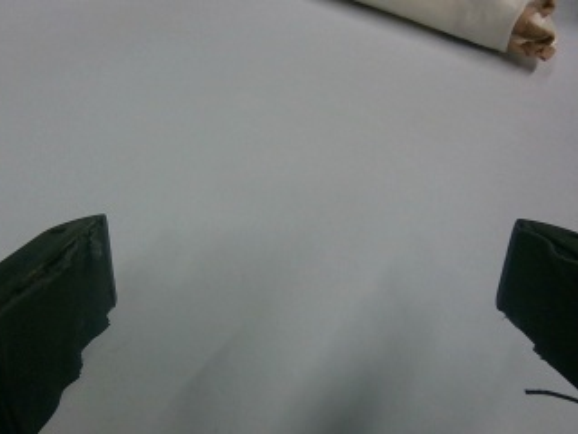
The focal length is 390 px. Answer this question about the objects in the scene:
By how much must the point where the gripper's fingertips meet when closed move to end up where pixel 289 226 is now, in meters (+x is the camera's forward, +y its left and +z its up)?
(0.048, 0.004, -0.002)

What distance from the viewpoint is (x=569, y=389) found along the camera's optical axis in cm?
13.3

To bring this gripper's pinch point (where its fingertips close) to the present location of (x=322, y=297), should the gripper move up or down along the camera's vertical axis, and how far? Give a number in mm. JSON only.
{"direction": "down", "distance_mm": 27}

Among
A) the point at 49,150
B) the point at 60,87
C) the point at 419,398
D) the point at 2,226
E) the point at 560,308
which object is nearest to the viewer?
the point at 560,308

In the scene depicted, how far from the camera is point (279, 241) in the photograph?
0.155 m

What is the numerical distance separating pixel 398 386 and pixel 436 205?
82 mm

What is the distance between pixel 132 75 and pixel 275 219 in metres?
0.124

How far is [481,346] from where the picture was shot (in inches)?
5.44

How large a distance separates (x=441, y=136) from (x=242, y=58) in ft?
0.396

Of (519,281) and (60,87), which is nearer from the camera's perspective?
(519,281)

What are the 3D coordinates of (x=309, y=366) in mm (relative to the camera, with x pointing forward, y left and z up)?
(127, -7, -48)

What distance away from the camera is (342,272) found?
0.150 m

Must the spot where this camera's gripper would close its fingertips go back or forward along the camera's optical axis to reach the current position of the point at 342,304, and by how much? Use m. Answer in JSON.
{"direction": "forward", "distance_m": 0.030}

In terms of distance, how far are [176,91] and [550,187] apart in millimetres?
191

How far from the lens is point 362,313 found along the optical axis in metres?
0.141

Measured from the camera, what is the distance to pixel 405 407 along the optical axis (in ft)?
0.404

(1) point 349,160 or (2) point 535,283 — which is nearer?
(2) point 535,283

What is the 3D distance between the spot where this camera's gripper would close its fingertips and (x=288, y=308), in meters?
0.041

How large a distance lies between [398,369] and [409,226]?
0.060 metres

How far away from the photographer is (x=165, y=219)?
0.156 meters

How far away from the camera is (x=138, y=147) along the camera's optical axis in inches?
7.07

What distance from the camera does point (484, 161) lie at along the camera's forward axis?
0.642ft

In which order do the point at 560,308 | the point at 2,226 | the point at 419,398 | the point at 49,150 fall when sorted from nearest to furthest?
1. the point at 560,308
2. the point at 419,398
3. the point at 2,226
4. the point at 49,150

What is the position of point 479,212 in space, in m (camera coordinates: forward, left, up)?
(0.175, -0.083, 0.002)

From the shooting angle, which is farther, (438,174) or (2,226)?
(438,174)

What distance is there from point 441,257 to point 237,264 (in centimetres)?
8.1

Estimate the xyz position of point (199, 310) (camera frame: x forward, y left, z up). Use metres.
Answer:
(0.135, 0.031, -0.032)
